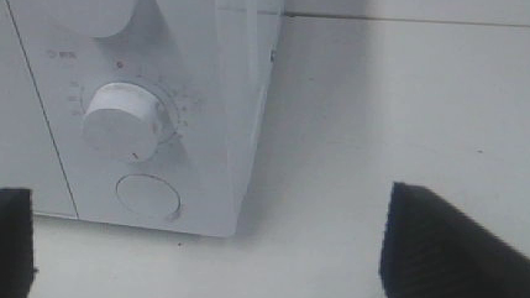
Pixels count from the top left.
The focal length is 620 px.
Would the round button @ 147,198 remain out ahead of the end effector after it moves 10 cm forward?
yes
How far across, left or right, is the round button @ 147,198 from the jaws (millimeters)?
29 mm to the left, roughly.
